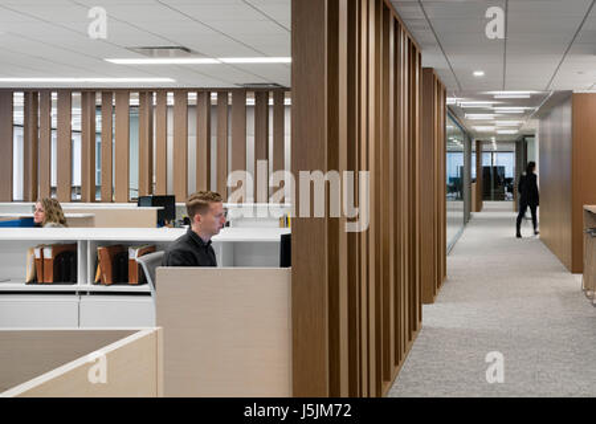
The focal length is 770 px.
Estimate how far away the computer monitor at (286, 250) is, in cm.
394.6
